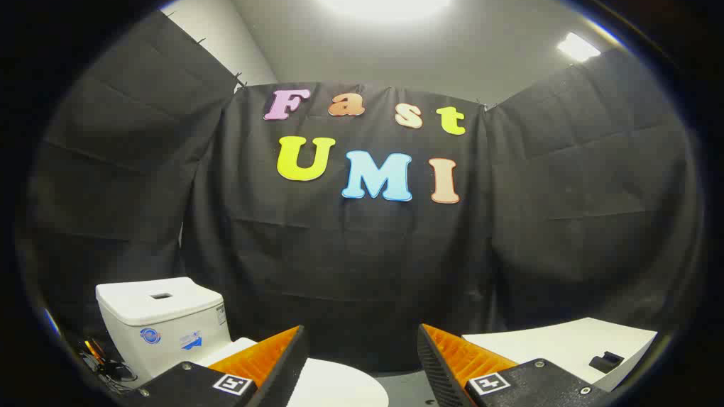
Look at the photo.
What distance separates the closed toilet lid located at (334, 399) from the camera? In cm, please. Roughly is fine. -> 31 cm from the camera.
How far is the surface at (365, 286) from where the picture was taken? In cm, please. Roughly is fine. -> Estimated at 108 cm.
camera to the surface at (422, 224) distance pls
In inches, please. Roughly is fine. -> About 46 in.
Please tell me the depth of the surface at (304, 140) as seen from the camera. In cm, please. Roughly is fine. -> The depth is 125 cm.
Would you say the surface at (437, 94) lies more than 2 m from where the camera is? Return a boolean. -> false
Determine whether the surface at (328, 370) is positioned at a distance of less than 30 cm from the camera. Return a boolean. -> false
